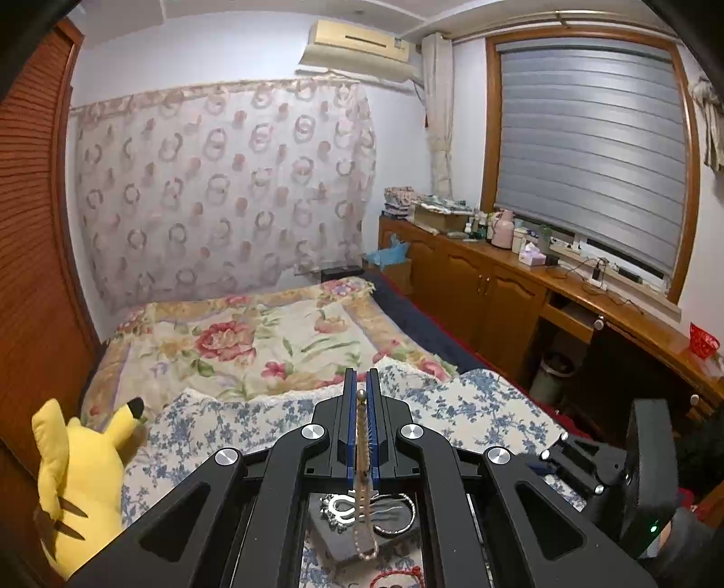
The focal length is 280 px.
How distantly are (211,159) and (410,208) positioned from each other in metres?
1.508

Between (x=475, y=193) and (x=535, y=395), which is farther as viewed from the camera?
(x=475, y=193)

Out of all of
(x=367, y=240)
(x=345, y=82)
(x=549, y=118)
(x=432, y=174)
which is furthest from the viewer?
(x=367, y=240)

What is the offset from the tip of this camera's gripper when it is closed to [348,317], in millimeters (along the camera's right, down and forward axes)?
(-58, 9, 1101)

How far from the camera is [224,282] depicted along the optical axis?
1.905 metres

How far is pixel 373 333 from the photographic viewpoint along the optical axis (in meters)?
1.134

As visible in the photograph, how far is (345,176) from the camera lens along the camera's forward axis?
1.975m

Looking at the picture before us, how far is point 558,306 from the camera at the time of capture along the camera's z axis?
44.91 inches

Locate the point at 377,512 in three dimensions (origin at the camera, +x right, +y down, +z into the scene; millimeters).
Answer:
(19, 243, 266)

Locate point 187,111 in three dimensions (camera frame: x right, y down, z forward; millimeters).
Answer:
(-1163, -1305, 1229)

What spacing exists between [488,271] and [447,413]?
1.240 m

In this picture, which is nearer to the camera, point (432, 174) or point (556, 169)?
point (556, 169)

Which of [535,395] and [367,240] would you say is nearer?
[535,395]

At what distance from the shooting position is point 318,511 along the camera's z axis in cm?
25.5

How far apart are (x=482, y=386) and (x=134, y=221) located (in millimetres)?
2126

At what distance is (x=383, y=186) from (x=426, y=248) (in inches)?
28.96

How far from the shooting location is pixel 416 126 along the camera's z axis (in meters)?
2.035

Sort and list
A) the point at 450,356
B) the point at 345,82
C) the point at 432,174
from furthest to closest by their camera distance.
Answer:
1. the point at 432,174
2. the point at 345,82
3. the point at 450,356

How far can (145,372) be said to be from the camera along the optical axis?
2.449 feet

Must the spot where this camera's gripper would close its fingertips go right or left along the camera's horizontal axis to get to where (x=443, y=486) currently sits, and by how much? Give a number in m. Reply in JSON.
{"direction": "right", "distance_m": 0.021}

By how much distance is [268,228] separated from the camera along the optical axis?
6.243 feet

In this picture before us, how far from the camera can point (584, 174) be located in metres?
1.118

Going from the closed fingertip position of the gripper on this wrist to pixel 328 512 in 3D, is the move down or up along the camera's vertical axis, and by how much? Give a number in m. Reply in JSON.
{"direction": "down", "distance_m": 0.200}

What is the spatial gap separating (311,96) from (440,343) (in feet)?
6.181

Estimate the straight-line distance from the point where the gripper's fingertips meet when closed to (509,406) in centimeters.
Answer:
42.3

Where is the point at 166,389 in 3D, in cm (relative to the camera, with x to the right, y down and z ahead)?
(-63.6, 26.7, 71.8)

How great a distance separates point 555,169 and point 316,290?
5.472ft
